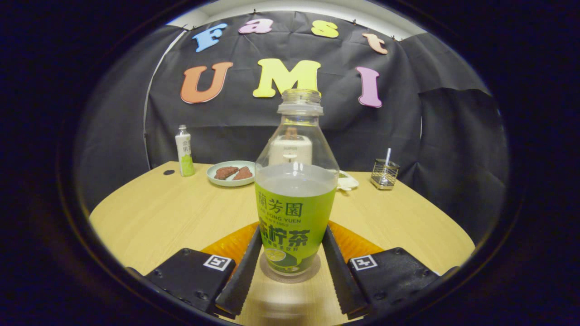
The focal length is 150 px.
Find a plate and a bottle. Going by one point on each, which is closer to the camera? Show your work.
Plate: pixel (228, 182), depth ≈ 38.8 cm
Bottle: pixel (297, 166), depth ≈ 9.1 cm
Comparison: 9.1 < 38.8
Closer to the camera: bottle
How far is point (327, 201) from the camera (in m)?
0.097
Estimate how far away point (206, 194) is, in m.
0.342
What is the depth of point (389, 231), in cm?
23.2
